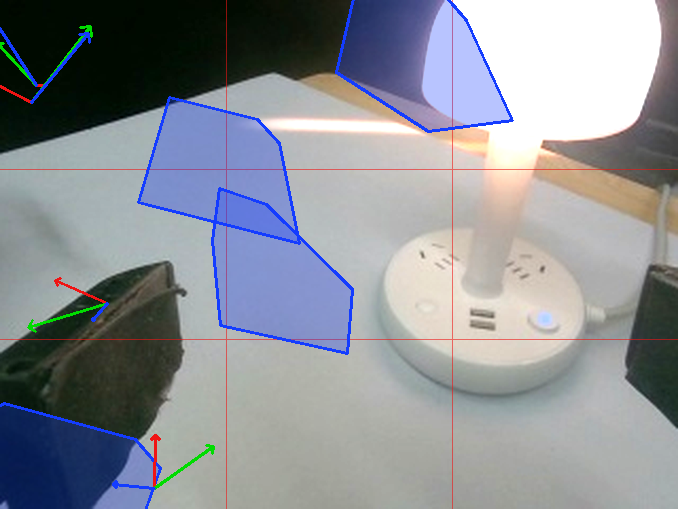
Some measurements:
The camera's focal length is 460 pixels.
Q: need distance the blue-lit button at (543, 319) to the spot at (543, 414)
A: Looks like 50 mm.
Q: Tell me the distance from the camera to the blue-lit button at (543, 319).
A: It's roughly 244 mm from the lens.
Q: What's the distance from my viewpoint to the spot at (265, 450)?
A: The depth is 227 mm.
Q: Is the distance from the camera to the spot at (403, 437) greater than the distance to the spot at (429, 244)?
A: No
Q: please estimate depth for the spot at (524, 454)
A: Maybe 221 mm.
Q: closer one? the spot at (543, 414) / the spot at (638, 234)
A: The spot at (543, 414) is the nearer one.
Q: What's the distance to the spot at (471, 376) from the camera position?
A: About 232 mm from the camera.
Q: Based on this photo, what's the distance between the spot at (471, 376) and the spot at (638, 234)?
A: Looks like 218 mm.
